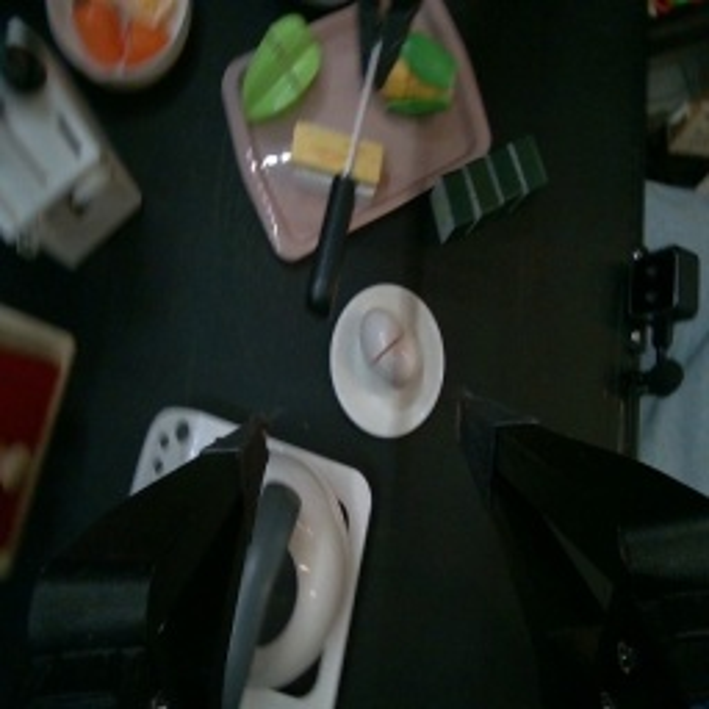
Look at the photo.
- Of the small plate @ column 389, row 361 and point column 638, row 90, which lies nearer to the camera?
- the small plate @ column 389, row 361
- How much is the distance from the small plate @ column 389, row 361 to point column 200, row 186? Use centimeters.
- 24.0 cm
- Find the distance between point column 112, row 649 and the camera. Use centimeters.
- 6.8 cm
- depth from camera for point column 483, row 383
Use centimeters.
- 44.2 cm
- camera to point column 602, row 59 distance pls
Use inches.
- 19.0 in
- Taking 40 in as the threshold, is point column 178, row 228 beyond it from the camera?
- no
